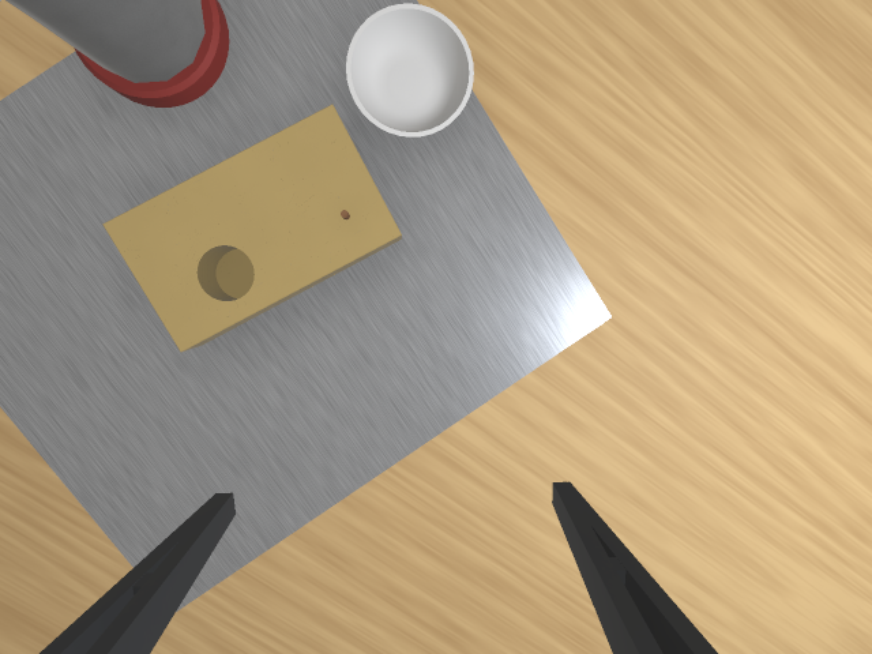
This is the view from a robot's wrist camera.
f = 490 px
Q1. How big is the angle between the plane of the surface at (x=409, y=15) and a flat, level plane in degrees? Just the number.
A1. 65

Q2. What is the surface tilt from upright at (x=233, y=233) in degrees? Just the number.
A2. 90

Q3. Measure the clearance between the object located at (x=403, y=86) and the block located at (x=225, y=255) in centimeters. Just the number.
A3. 1.3

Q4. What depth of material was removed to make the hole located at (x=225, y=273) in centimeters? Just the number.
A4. 3.1

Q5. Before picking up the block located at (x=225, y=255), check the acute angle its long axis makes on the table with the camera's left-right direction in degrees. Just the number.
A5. 28

